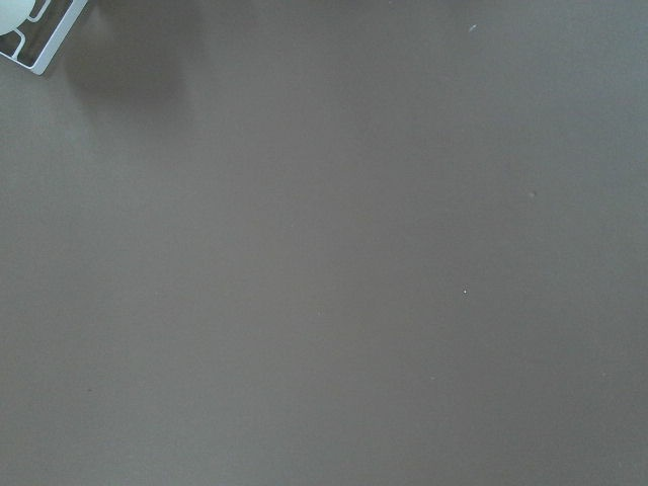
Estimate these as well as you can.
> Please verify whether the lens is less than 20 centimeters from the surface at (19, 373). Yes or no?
No.
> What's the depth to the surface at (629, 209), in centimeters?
42.1 centimeters.
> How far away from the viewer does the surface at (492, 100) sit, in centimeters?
43.9 centimeters.
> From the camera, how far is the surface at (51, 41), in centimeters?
47.0 centimeters.
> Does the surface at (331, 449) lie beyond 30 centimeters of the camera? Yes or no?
Yes.
